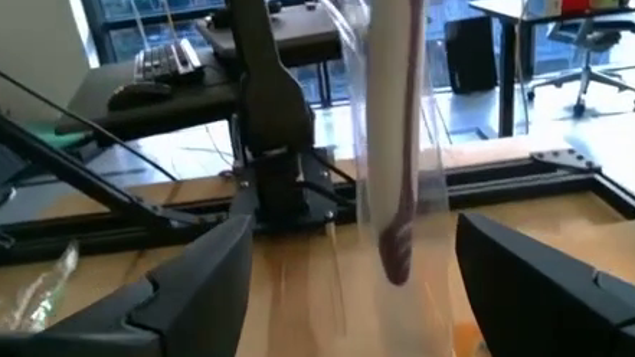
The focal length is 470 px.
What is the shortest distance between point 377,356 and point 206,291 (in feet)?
1.069

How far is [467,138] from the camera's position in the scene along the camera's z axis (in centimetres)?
275.2

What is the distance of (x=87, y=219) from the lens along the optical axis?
1.944 feet

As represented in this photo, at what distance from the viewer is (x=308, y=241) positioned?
52.4 cm

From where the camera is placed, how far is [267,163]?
20.62 inches

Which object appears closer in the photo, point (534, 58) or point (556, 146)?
point (556, 146)

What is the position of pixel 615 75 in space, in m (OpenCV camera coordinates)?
(2.172, -0.750, 3.314)

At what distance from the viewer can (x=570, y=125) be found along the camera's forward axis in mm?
2861

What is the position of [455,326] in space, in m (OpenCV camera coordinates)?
(0.110, 0.117, 0.376)

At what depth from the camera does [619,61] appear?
3430mm

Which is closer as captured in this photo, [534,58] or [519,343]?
[519,343]

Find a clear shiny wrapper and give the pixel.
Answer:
(399,79)

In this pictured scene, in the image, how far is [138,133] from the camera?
2.806ft

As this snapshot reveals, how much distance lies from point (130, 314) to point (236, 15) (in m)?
0.424

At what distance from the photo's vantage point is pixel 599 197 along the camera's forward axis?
0.523m

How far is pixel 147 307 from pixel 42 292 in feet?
1.695

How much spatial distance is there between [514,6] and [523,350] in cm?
245.2

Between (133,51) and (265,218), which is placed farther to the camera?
(133,51)
